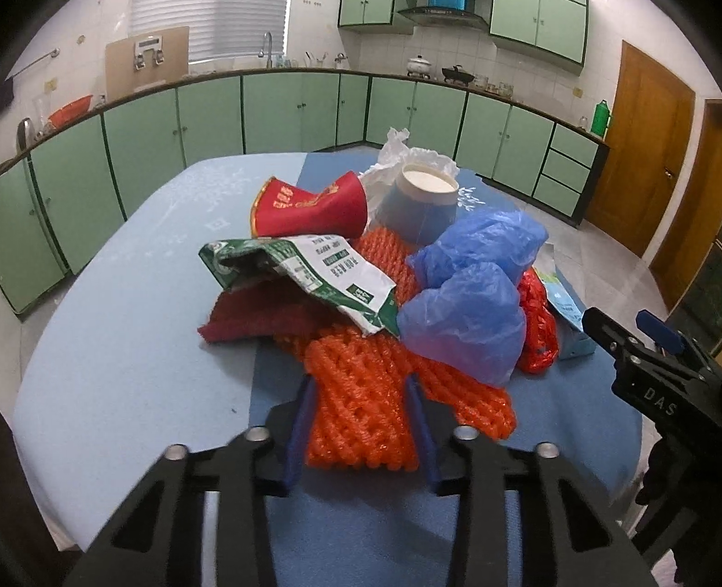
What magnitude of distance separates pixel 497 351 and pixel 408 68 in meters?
2.810

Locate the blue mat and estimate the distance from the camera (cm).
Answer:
(361, 523), 10.0 cm

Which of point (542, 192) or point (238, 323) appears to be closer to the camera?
point (238, 323)

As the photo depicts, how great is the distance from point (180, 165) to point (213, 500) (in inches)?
68.15

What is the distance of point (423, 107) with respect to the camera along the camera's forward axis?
6.433 feet

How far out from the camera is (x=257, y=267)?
0.154m

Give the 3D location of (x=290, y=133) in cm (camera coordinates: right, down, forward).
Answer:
(-51.1, -117.2, 177.4)

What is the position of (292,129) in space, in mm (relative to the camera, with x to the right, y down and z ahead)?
(-495, -1204, 1765)

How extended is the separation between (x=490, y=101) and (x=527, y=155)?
1.648 ft

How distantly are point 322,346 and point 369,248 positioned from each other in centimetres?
8.4

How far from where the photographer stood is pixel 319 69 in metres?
1.594

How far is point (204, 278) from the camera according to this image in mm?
216

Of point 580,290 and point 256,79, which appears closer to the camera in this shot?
point 580,290

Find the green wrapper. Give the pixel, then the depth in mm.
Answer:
(306, 280), 130 mm

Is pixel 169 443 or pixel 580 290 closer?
pixel 169 443

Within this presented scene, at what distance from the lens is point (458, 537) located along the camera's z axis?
4.3cm

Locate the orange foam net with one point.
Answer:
(361, 408)

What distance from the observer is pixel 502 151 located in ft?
5.858

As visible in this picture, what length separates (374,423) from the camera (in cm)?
10.5

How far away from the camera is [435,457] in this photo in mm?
67
